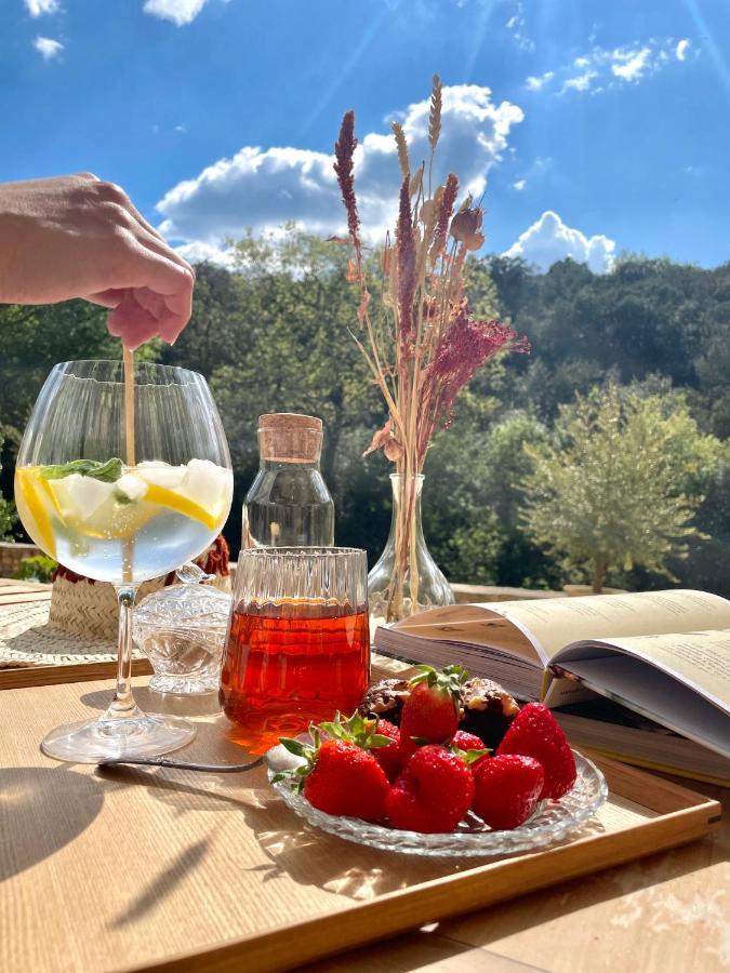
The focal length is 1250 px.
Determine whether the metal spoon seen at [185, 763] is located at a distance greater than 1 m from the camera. no
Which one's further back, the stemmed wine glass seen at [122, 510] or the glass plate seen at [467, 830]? stemmed wine glass
